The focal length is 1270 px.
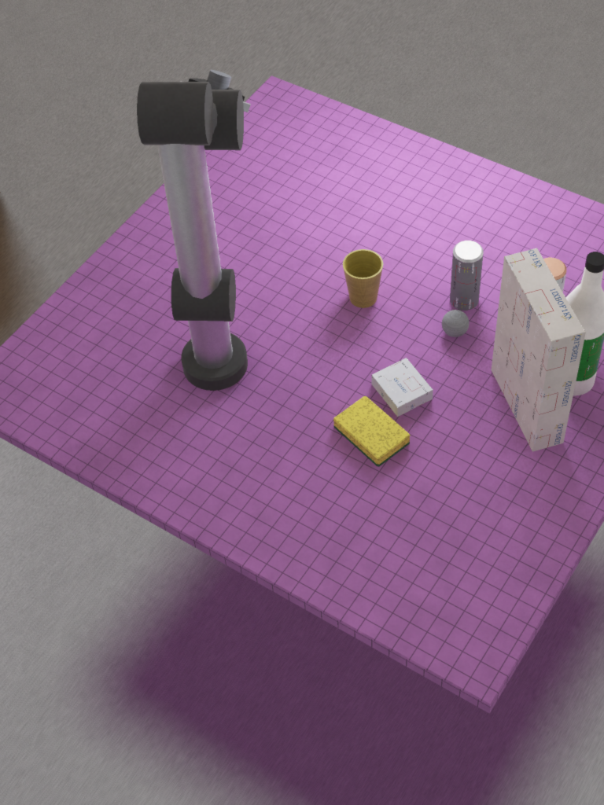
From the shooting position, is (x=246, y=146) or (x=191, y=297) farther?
(x=246, y=146)

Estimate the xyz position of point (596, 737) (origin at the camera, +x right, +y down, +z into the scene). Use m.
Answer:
(0.572, 0.651, 2.475)

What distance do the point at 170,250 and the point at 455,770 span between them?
1.14 meters

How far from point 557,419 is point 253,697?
906mm

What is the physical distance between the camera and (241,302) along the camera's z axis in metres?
2.36

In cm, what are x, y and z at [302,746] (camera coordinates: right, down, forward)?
(0.1, 67.3, 249.2)

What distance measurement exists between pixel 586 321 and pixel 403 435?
13.84 inches

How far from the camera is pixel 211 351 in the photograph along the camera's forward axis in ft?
7.16

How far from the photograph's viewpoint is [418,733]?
8.191ft

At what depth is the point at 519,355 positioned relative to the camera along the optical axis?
81.12 inches

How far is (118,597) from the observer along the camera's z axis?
2.71 metres

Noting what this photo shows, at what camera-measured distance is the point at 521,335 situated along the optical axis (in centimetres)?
202.6

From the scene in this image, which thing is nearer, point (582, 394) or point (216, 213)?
point (582, 394)

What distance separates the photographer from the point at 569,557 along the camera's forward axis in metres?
2.00

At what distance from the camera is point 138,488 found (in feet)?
6.95

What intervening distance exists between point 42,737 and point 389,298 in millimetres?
1107

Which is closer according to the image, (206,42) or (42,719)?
(42,719)
